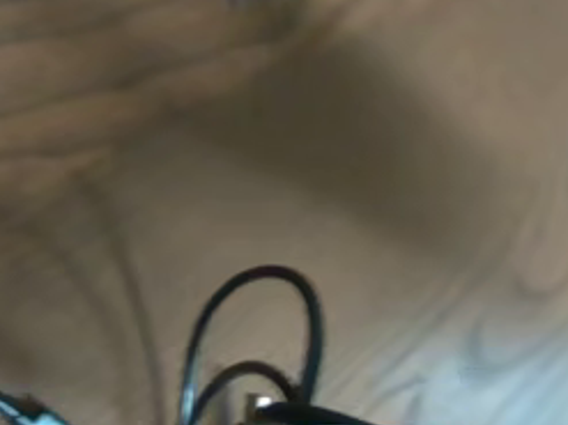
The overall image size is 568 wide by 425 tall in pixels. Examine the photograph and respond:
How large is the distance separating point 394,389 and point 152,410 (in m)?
0.150

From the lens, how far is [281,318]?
33.6cm

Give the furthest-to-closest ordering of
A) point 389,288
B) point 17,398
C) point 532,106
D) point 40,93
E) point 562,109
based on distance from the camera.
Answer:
point 562,109
point 532,106
point 389,288
point 40,93
point 17,398

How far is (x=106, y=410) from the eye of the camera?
0.862ft

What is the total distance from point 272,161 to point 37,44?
122 mm

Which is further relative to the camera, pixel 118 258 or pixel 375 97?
pixel 375 97

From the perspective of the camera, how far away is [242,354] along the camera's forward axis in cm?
31.5

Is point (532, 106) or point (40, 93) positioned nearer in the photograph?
point (40, 93)

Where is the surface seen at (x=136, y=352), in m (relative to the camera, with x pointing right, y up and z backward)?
(-0.056, -0.053, -0.278)

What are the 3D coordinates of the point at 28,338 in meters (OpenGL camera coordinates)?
(-0.087, -0.043, -0.247)

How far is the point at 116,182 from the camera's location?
0.287 metres

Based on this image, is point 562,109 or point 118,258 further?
point 562,109

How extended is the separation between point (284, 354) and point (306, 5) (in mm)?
182

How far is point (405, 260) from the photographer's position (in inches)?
16.21

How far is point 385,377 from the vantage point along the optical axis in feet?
1.247

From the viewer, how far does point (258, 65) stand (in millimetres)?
359

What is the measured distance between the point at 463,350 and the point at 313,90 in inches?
6.81

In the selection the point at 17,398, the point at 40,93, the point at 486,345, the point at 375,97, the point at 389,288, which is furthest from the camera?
the point at 486,345

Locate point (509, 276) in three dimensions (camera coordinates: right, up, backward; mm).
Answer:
(142, -42, -490)

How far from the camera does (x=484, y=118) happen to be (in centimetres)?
50.7

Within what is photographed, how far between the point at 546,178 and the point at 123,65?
360mm

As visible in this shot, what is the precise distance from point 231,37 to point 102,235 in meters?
0.123

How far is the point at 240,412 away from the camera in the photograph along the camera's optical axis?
307 millimetres
